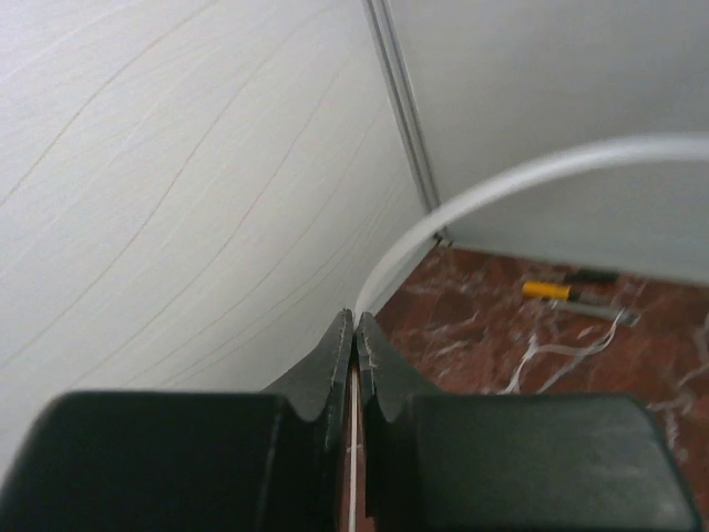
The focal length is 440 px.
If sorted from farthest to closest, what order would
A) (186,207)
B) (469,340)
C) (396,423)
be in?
(469,340) > (186,207) > (396,423)

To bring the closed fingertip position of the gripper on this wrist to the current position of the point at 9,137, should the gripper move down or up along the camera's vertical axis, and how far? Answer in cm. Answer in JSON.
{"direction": "up", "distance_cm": 13.3}

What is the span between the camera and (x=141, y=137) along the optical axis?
1.527ft

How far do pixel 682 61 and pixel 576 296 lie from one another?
1.072 feet

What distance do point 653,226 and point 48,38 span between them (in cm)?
80.1

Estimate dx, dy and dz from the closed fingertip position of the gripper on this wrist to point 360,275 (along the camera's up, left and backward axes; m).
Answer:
(0.003, -0.015, -0.652)

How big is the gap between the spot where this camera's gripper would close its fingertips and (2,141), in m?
0.403

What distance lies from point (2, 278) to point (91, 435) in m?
0.478

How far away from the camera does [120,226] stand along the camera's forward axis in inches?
18.40

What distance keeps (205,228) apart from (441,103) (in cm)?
46.1

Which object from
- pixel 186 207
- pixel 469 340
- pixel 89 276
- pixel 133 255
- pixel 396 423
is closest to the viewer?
pixel 396 423

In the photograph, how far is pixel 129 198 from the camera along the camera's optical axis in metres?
0.469

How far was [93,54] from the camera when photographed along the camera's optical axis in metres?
0.418

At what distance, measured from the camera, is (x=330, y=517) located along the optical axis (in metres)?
0.070

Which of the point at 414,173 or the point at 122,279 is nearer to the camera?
the point at 122,279

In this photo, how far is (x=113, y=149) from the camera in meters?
0.447

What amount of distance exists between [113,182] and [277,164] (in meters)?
0.223

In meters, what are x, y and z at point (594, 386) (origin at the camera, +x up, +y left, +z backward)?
(-0.150, -0.302, -0.544)

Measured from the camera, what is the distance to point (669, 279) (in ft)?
2.059

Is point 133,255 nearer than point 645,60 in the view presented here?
Yes

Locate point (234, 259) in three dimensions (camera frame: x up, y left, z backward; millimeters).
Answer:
(10, 165, -588)

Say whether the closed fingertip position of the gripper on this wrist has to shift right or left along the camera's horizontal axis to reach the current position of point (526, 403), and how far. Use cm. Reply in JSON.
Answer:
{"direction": "right", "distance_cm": 2.0}

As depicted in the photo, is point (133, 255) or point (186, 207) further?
point (186, 207)

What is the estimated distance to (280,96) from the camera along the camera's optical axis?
1.964 feet

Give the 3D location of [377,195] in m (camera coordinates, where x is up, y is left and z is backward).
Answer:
(0.132, -0.039, -0.798)

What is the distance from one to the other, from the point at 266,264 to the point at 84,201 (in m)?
0.252

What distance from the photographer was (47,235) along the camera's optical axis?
41.7 centimetres
